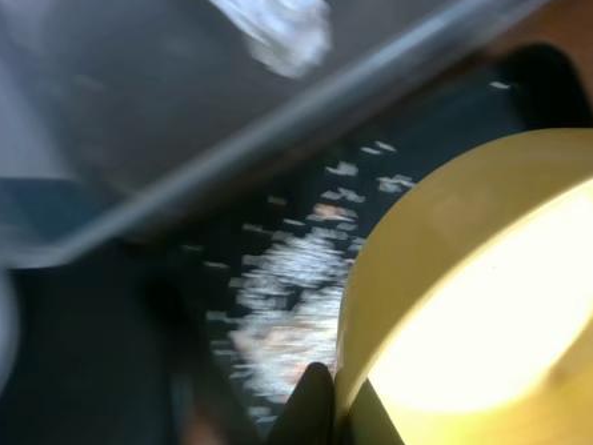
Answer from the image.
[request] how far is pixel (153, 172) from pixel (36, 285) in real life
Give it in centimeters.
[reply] Approximately 10.4 centimeters.
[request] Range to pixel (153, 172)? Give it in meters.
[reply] Approximately 0.278 meters.
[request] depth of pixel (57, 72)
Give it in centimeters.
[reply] Approximately 27.8 centimeters.
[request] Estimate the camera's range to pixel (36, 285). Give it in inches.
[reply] Approximately 11.2 inches.
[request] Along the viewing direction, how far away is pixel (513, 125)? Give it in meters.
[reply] Approximately 0.263 meters.
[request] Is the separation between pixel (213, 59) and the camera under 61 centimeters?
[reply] Yes.
